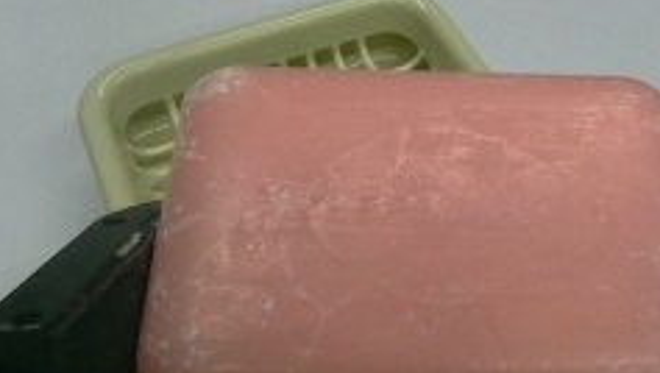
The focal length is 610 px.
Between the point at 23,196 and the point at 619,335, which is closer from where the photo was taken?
the point at 619,335

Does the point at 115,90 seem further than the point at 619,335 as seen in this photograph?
Yes

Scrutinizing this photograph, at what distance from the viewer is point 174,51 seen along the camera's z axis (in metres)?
0.19

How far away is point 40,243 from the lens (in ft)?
0.63

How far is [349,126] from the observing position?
84 millimetres

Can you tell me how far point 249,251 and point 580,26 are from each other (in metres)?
0.22

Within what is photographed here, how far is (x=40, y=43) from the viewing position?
0.24m

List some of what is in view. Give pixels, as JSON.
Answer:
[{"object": "dish", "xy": [288, 62]}]

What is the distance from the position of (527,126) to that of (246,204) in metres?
0.04

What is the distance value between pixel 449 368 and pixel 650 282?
1.09 inches

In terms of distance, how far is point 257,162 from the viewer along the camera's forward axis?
82mm

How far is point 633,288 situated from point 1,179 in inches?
7.72

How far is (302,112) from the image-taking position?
3.35 inches

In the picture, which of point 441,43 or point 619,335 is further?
point 441,43

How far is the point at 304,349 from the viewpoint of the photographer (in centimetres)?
7.0

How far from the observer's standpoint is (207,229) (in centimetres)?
7.7

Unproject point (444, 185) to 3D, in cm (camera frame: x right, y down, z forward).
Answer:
(1.5, 0.0, 7.9)

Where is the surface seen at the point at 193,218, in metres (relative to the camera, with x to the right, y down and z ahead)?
(-0.017, 0.004, 0.079)
